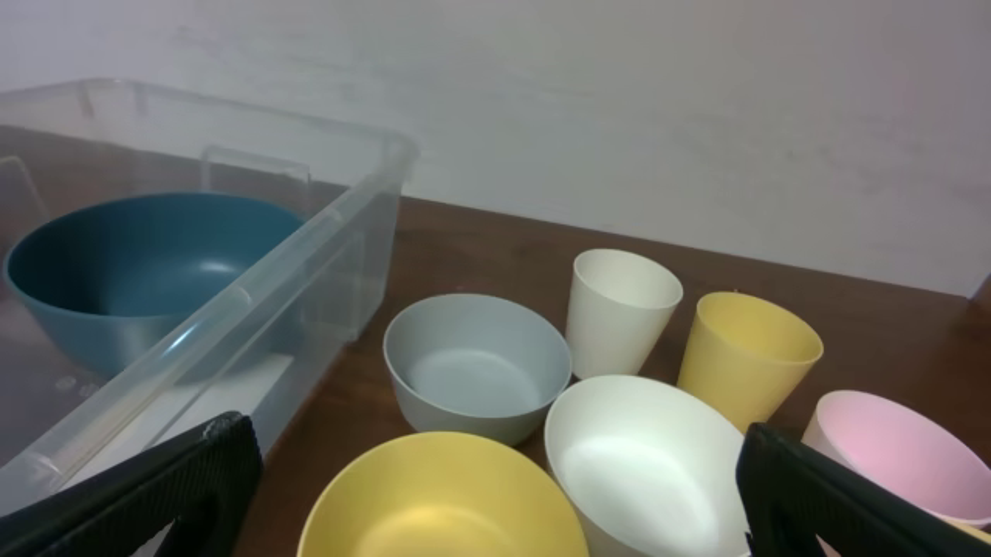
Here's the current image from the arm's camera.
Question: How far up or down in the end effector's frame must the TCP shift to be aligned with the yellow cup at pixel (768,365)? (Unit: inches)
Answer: Down by 3.8 in

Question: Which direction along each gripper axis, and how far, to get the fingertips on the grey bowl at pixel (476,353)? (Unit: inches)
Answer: Left by 0.5 in, down by 5.5 in and forward by 9.8 in

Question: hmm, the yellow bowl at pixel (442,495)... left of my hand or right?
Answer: Left

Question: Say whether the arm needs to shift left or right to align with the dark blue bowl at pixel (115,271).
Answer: Left

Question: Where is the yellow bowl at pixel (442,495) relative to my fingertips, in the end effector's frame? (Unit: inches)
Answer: Left by 1.0 in, down by 5.6 in and forward by 4.7 in

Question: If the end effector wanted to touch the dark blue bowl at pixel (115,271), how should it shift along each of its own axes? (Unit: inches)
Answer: Left by 10.4 in, down by 2.8 in and forward by 9.6 in

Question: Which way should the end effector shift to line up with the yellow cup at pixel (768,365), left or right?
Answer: Right

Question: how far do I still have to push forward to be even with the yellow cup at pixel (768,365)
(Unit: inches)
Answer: Approximately 6.8 in

